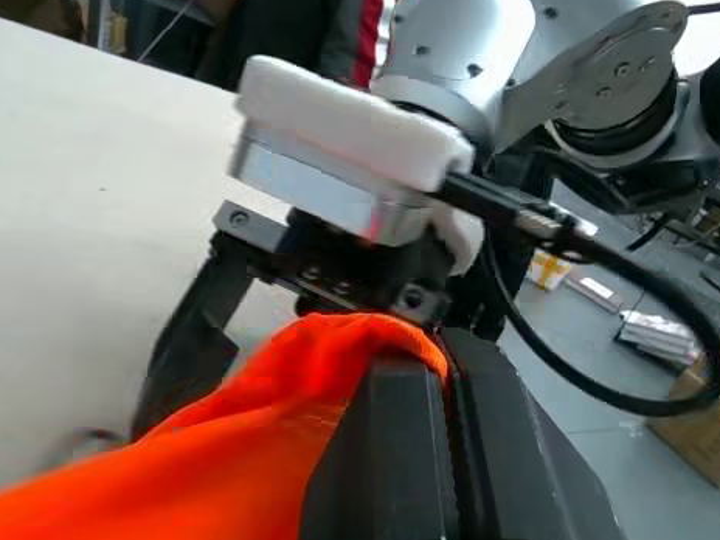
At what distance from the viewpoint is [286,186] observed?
0.519ft

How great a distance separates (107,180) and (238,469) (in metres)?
0.288

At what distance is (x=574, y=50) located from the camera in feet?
0.697

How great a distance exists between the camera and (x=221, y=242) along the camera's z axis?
0.186m

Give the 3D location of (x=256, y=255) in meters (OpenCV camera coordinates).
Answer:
(-0.031, -0.004, 0.187)

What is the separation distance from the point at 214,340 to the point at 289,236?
0.041 metres

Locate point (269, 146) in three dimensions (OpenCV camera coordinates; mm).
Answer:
(-23, -31, 156)

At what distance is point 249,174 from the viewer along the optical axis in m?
0.161

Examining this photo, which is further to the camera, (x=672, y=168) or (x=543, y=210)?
(x=672, y=168)

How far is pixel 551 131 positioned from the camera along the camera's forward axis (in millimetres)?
292

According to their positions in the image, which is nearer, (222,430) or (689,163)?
(222,430)

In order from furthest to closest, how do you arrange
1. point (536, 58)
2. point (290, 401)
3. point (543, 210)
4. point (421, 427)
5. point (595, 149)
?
point (595, 149)
point (536, 58)
point (543, 210)
point (290, 401)
point (421, 427)

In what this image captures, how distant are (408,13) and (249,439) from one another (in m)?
0.169

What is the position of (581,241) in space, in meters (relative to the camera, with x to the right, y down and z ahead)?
(0.052, -0.007, 0.142)

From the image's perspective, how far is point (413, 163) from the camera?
0.142 meters

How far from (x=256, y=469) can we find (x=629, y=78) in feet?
0.728

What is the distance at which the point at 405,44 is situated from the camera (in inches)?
8.15

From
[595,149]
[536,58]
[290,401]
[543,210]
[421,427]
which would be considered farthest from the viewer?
[595,149]

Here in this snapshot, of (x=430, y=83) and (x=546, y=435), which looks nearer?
(x=546, y=435)

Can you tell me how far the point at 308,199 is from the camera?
15.7 centimetres

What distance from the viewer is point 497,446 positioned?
63mm

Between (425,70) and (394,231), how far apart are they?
67 mm
